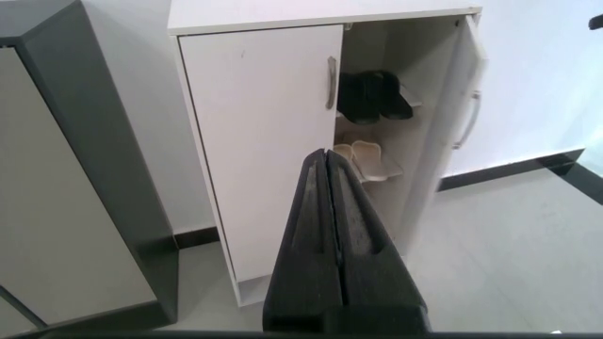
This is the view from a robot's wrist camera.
1. Point <448, 261> closer than point <307, 24>? (yes/no)
no
2. Point <394, 84> closer than point <171, 133>? (yes/no)
yes
3. Point <523, 221> closer than point <83, 293>? (yes/no)
no
4. How far is point <586, 287> from me, looking through this camera? No need to be exact. Don't use digits.
eight hundred sixty-four millimetres
5. Find the distance between point <523, 221> and point <307, 24>. No need to be exact. Don't use digits.
one thousand fifteen millimetres
